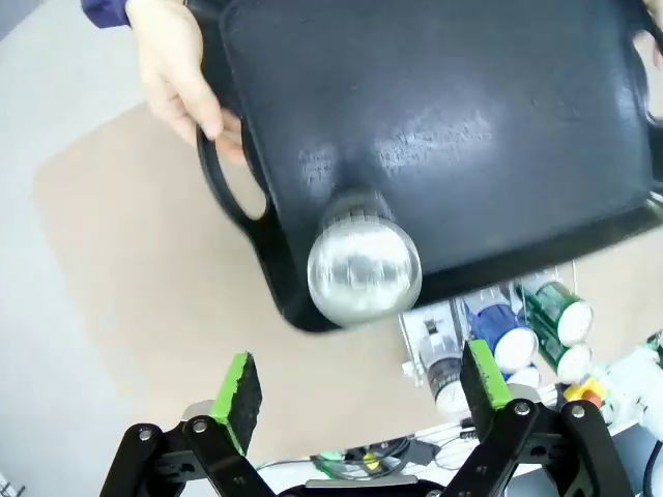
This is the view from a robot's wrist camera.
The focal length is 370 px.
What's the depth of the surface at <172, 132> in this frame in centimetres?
42.7 centimeters

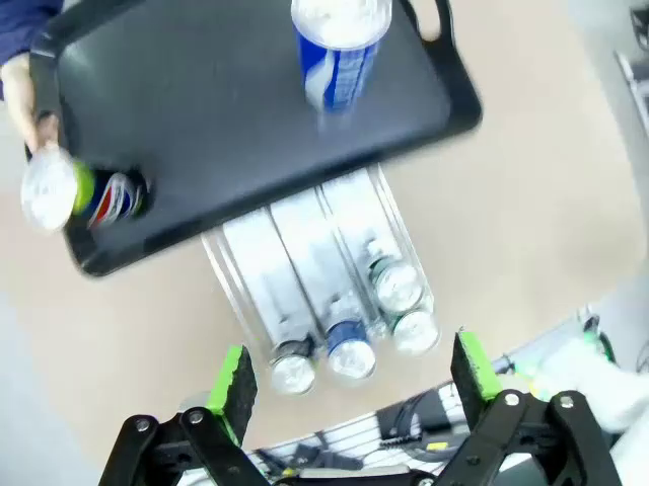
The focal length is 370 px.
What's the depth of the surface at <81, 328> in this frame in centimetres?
51.7 centimeters

